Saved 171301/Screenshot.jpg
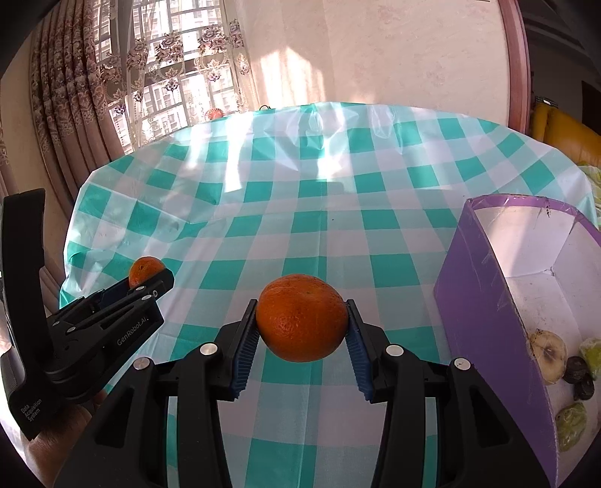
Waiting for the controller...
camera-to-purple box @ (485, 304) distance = 5 inches
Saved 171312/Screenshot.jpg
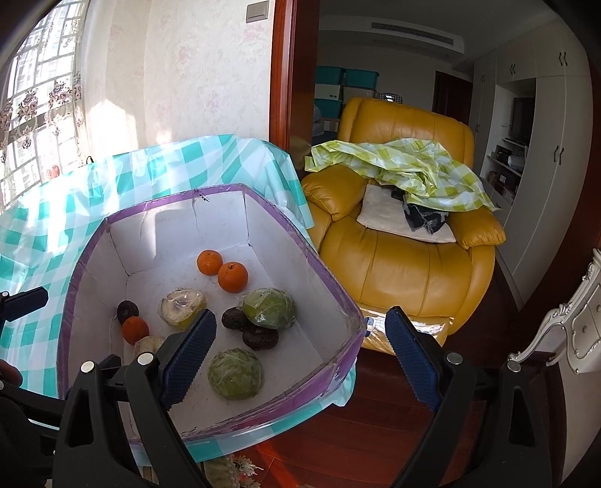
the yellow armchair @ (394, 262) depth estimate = 31 inches
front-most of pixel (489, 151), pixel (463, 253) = pixel (463, 253)
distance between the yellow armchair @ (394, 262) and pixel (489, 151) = 101 inches
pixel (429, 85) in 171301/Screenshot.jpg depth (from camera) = 22 inches
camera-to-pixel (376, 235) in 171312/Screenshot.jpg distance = 34 inches
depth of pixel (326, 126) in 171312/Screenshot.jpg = 140 inches
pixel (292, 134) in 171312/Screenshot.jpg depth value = 29 inches
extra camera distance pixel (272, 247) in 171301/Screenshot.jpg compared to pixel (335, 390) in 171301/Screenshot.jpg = 6 inches
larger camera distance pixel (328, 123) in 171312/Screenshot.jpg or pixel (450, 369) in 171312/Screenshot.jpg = pixel (328, 123) in 171312/Screenshot.jpg
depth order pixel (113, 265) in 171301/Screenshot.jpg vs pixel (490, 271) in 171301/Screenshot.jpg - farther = pixel (113, 265) in 171301/Screenshot.jpg
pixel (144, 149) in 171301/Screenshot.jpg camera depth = 16 inches
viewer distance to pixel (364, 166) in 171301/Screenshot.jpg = 18 inches
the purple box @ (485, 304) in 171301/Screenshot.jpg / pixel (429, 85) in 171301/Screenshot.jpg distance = 32 inches
